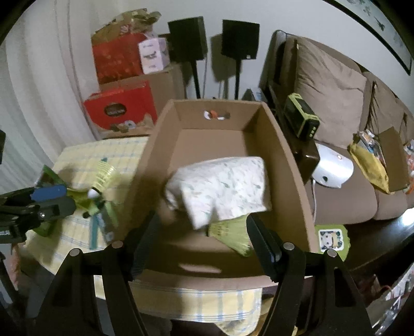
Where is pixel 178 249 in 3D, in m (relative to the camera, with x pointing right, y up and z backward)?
(-0.039, -0.124, -0.228)

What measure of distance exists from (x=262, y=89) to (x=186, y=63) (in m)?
0.52

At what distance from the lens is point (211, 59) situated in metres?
0.81

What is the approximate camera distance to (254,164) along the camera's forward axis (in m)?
0.27

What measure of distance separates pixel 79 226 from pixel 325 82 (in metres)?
1.05

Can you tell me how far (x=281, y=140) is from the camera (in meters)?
0.25

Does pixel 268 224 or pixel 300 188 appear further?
pixel 268 224

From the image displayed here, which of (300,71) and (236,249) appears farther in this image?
(300,71)

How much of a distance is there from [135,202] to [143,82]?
1.899 feet

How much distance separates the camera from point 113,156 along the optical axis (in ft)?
1.22

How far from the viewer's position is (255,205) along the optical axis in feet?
0.77

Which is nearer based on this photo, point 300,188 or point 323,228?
point 300,188

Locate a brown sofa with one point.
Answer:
[331, 85]

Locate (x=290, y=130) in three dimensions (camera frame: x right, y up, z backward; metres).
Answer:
(0.285, 0.134, -0.449)

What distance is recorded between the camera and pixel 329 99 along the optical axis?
1.765ft

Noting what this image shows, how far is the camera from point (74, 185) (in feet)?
1.03

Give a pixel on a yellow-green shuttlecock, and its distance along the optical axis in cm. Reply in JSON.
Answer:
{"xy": [229, 232], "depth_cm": 21.3}

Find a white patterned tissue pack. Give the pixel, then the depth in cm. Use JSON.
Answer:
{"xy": [222, 186], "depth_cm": 20.5}

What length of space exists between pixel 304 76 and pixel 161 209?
0.81 metres

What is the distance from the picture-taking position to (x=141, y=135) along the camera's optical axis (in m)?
0.70
